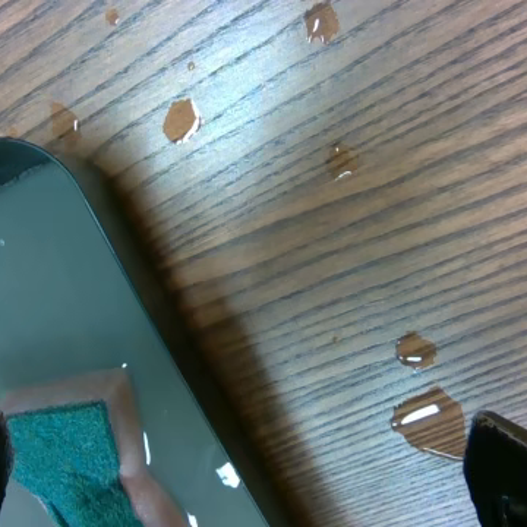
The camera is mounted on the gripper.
Tell me the horizontal and vertical moves to align the end effector with the green sponge. Answer in centimeters. Answer in JSON. Positive means left and up.
Answer:
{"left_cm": 6.7, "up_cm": -7.5}
Depth of the green sponge from the viewer? Answer in centimeters. Answer in JSON.
Answer:
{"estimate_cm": 18.6}
Does the black tray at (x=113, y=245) lie left or right of the jaws? Answer in JSON.
Answer:
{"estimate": "left"}
If the gripper moves 2.8 centimetres in the direction it points, is it still short of the black tray, or not? Answer in JSON.
Answer:
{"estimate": true}
